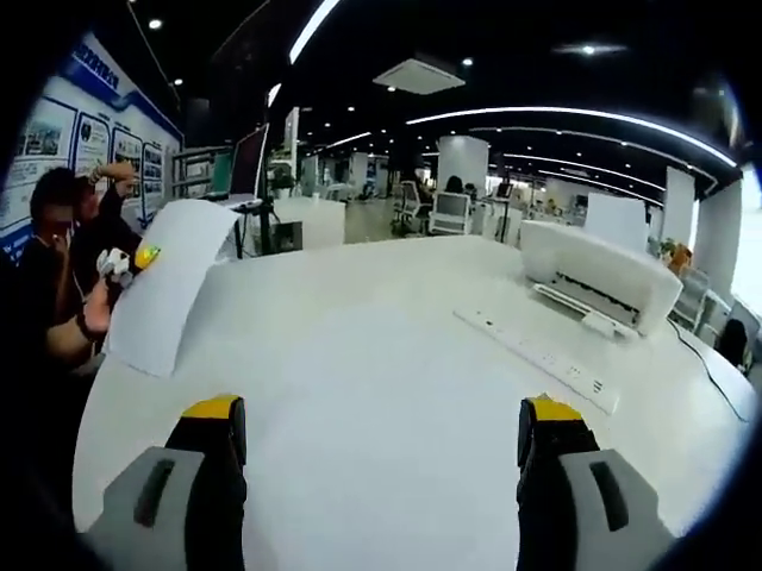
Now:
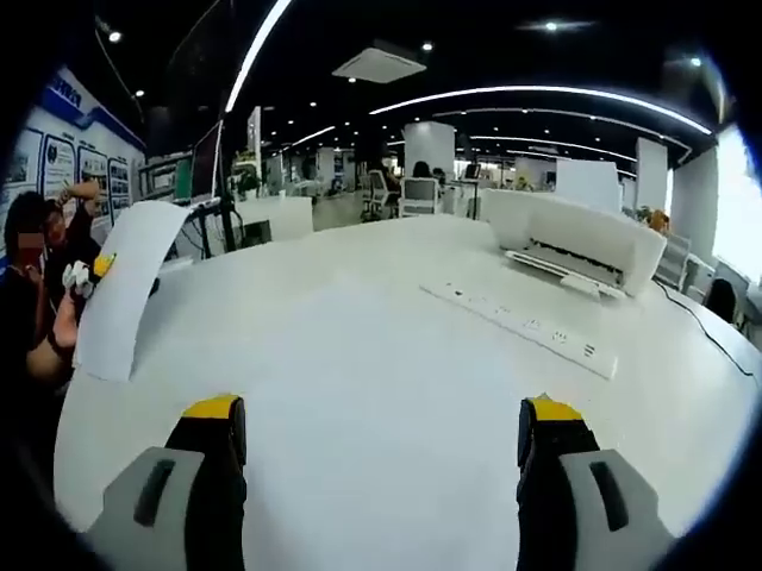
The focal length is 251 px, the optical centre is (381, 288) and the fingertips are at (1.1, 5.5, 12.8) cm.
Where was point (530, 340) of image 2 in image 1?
[548, 374]
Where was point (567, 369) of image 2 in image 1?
[575, 401]
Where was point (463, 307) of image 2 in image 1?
[488, 335]
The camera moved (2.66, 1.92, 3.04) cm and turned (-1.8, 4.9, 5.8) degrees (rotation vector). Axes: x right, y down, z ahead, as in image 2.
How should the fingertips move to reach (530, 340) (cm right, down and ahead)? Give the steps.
In image 1: (548, 374)
Lens distortion: too large to triangulate
Estimated depth ≈ 24.2 cm
Right of the camera ≈ 16.7 cm
Down from the camera ≈ 5.9 cm
From the fingertips = (right, down, depth) - fingertips = (16.7, 5.9, 24.2) - (1.1, 5.5, 12.8) = (15.6, 0.4, 11.4) cm
Between the fingers? no
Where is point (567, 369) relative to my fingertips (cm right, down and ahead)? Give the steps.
In image 1: (575, 401)
Lens distortion: too large to triangulate
Estimated depth ≈ 19.3 cm
Right of the camera ≈ 18.8 cm
Down from the camera ≈ 8.2 cm
From the fingertips = (right, down, depth) - fingertips = (18.8, 8.2, 19.3) - (1.1, 5.5, 12.8) = (17.7, 2.7, 6.5) cm
Between the fingers? no
